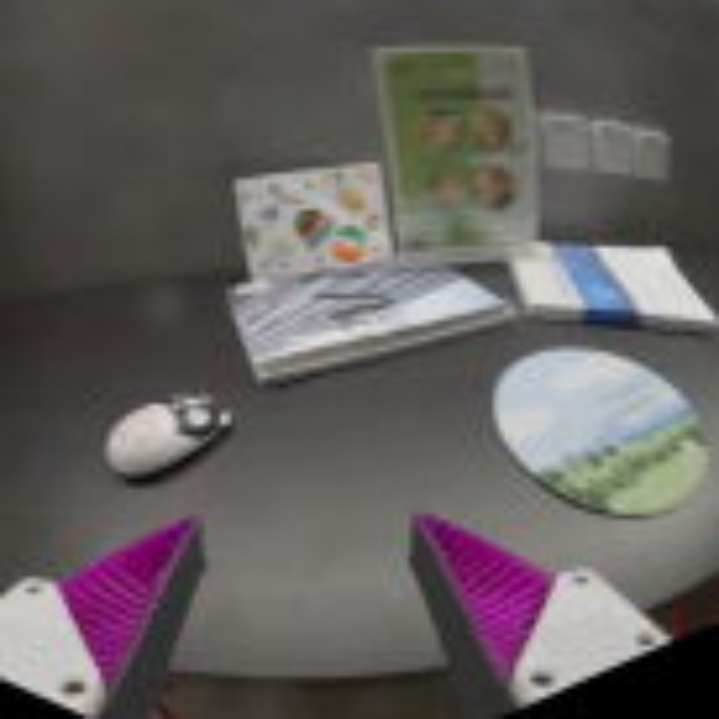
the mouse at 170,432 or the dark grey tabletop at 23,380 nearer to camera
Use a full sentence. The mouse at 170,432 and the dark grey tabletop at 23,380 differ in depth, and the closer of them is the mouse.
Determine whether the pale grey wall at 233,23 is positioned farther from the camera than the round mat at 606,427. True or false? True
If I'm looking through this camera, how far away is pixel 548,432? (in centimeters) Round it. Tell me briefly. The distance between the lens and pixel 548,432 is 35 cm.
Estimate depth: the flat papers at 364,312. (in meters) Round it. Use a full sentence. The camera is separated from the flat papers at 364,312 by 0.53 m.
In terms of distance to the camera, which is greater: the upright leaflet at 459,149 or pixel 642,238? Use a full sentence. Between the upright leaflet at 459,149 and pixel 642,238, the one lying at greater depth is pixel 642,238.
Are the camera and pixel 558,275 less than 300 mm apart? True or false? False
